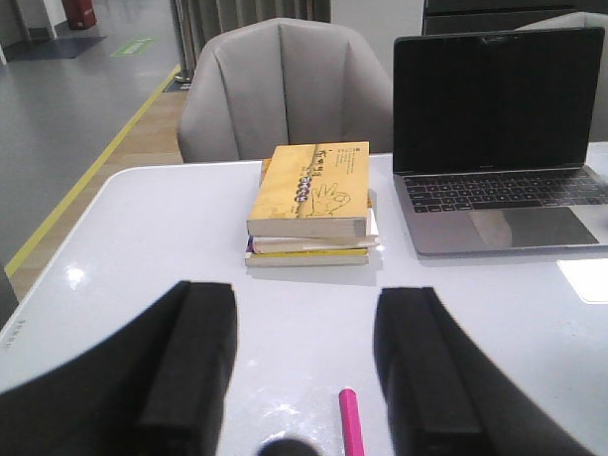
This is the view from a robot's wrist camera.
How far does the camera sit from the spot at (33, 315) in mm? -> 561
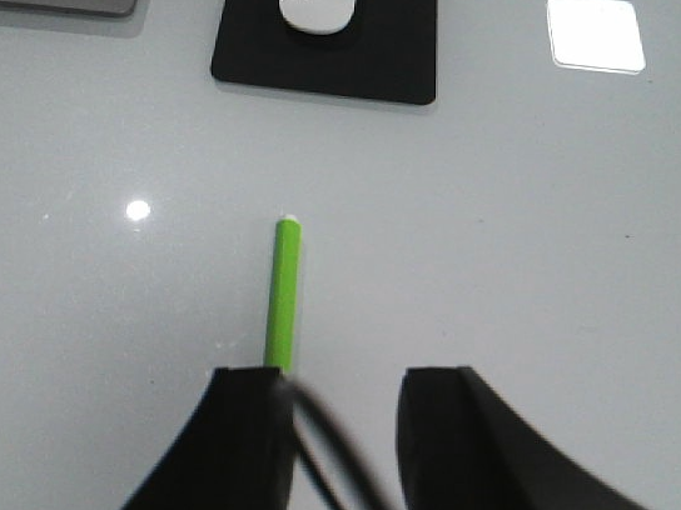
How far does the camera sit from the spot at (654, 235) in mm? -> 417
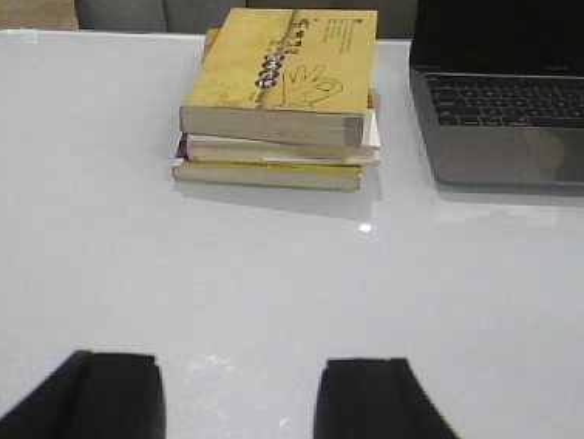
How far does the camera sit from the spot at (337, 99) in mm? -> 597
